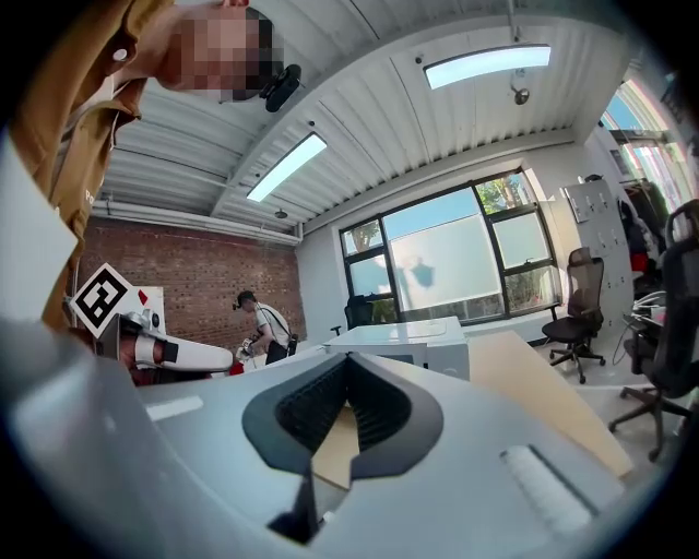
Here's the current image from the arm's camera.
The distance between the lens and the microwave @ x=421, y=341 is 0.4 metres.
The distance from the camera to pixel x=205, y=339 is 1.9 metres.
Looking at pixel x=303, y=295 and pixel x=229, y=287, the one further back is pixel x=303, y=295.
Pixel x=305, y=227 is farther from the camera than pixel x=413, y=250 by 0.8 metres.
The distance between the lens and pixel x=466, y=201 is 2.2 metres.
